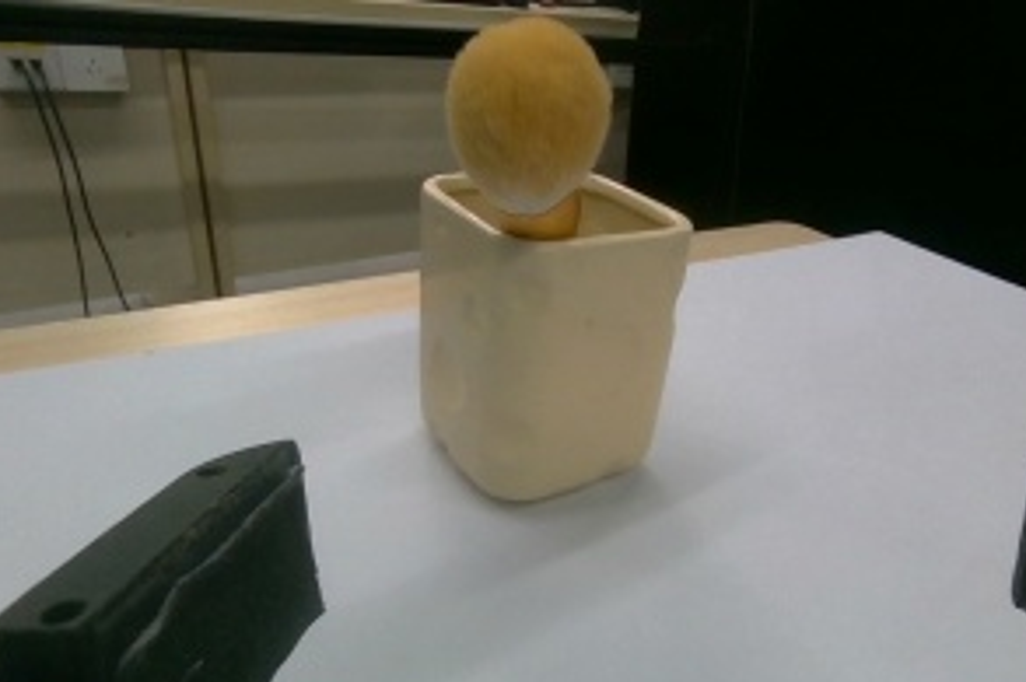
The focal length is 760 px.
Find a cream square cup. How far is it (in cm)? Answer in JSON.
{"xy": [544, 313], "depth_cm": 24.8}
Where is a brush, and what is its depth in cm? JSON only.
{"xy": [530, 96], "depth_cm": 18.7}
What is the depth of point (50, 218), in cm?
117.6
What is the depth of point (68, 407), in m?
0.317
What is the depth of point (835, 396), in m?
0.409
